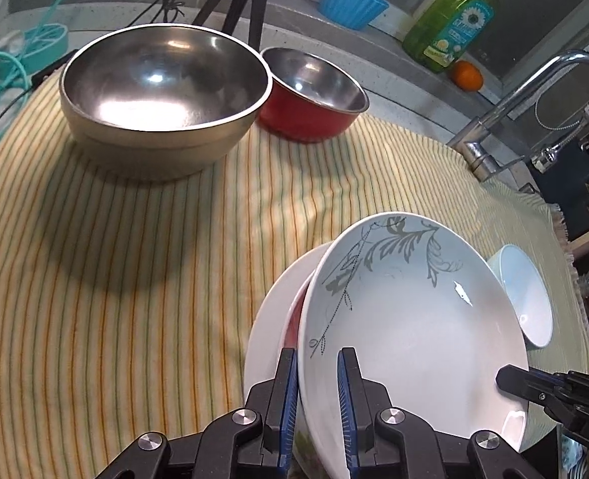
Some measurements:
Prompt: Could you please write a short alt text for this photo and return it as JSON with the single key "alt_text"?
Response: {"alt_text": "A black robotic gripper beside a stack of white dishes on a striped cloth, with metal bowls and a tap nearby."}

Prompt: Is the faucet at x=502, y=109 located more distant from the camera compared to the point at x=526, y=289? Reply YES or NO.
Response: YES

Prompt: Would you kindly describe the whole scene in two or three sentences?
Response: Dishes and bowls rest on a striped cloth next to a sink area, with plates standing on edge near the middle. Black gripper parts reach in from the bottom and right edges of the view. Behind the cloth there is a ledge holding a green bottle and a blue container.

Prompt: Need to know the nearer one: the large steel bowl at x=164, y=88 or the surface at x=357, y=219.
Response: large steel bowl at x=164, y=88

Prompt: What's the length of the vector from the faucet at x=502, y=109 to the striped cloth at x=98, y=269, in cm? Digits only.
Response: 51.7

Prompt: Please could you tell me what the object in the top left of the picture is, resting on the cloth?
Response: A shiny metal bowl

Prompt: distance from camera to the striped cloth at x=98, y=269, in cm? Digits only.
Response: 16.2

